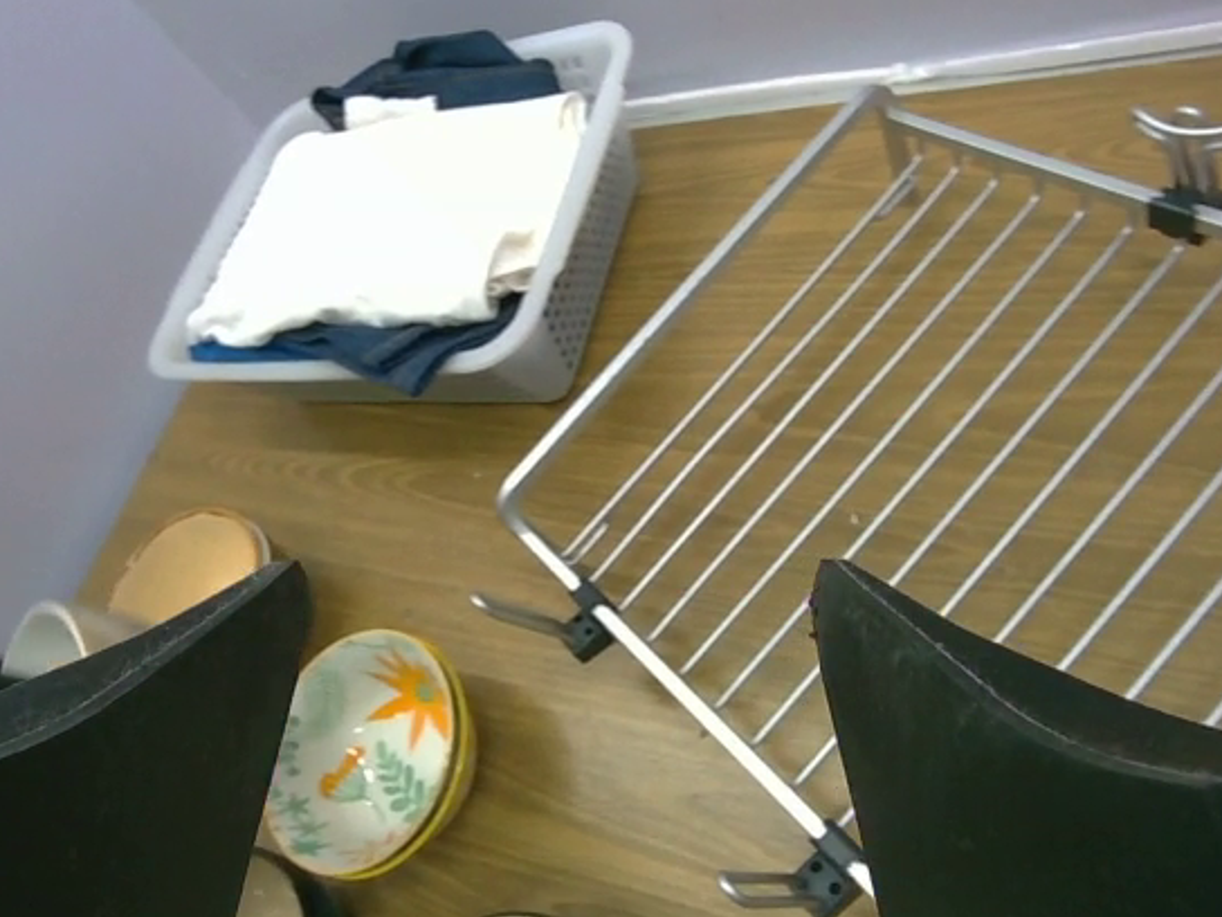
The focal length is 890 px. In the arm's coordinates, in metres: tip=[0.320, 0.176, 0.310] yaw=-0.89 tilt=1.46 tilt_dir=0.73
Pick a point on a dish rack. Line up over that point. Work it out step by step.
Dish rack: pixel (1002, 383)
Where the gripper would land: (887, 850)
Offset right in the image ≈ 0.099 m
Offset up in the image ≈ 0.209 m
Image right, in the arm's axes = (cos(yaw), sin(yaw)) = (cos(-0.89), sin(-0.89)) = (0.629, -0.777)
Image up, in the arm's axes = (-sin(yaw), cos(yaw)) = (0.777, 0.629)
Move = offset right * image right + offset up * image up = 0.099 * (0.629, -0.777) + 0.209 * (0.777, 0.629) = (0.225, 0.055) m
Target = tip + move = (0.320, 0.176) + (0.225, 0.055) = (0.545, 0.231) m
Length of the move = sqrt(0.225^2 + 0.055^2) = 0.232 m
Already lined up (within 0.02 m)? 0.232 >= 0.02, so no
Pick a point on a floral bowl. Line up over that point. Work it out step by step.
Floral bowl: pixel (378, 745)
Where the gripper would land: (887, 850)
Offset right in the image ≈ -0.259 m
Offset up in the image ≈ 0.073 m
Image right, in the arm's axes = (cos(yaw), sin(yaw)) = (cos(-0.89), sin(-0.89)) = (0.629, -0.777)
Image up, in the arm's axes = (-sin(yaw), cos(yaw)) = (0.777, 0.629)
Move = offset right * image right + offset up * image up = -0.259 * (0.629, -0.777) + 0.073 * (0.777, 0.629) = (-0.106, 0.247) m
Target = tip + move = (0.320, 0.176) + (-0.106, 0.247) = (0.214, 0.423) m
Length of the move = sqrt((-0.106)^2 + 0.247^2) = 0.269 m
Already lined up (within 0.02 m)? 0.269 >= 0.02, so no
